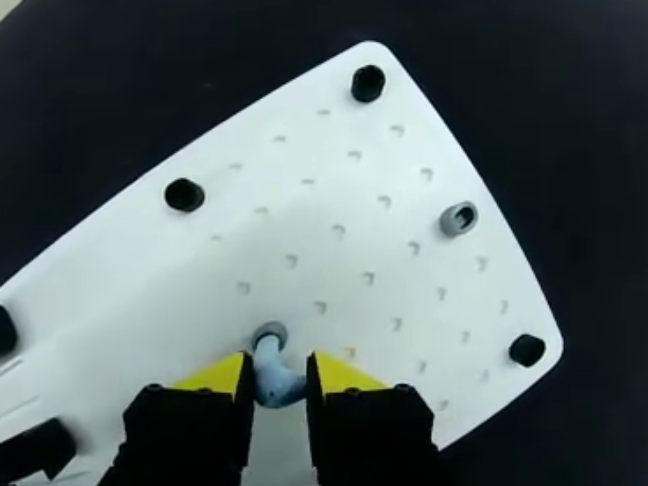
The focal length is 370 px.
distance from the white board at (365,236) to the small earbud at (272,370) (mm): 58
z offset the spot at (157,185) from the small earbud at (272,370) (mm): 31
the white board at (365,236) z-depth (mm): 135
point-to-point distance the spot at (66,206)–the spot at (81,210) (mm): 10
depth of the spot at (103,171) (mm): 140
